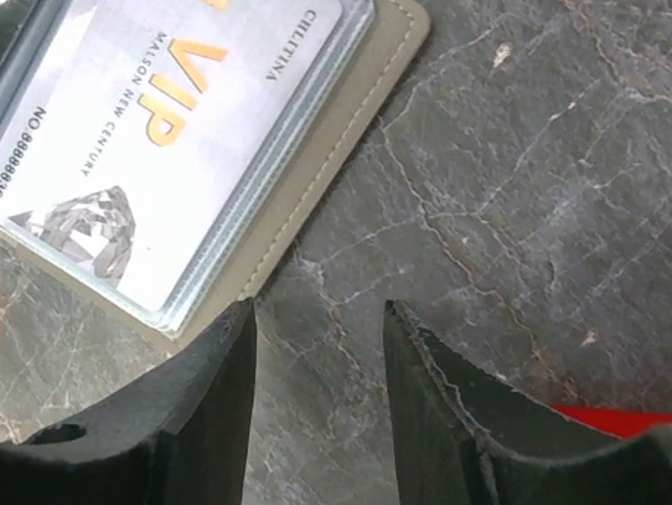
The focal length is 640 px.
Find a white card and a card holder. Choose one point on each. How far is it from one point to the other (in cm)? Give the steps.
White card: at (197, 27), depth ≈ 14.3 cm
Card holder: at (110, 55), depth ≈ 14.6 cm
Gap in the image plane ≈ 2.1 cm
Depth gap = 14.6 − 14.3 = 0.3 cm
Straight-line distance = √(gap in the image plane² + depth gap²) = √(2.1² + 0.3²) = 2.1 cm
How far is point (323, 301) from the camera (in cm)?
16.2
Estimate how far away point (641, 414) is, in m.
0.158
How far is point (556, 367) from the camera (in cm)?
15.9
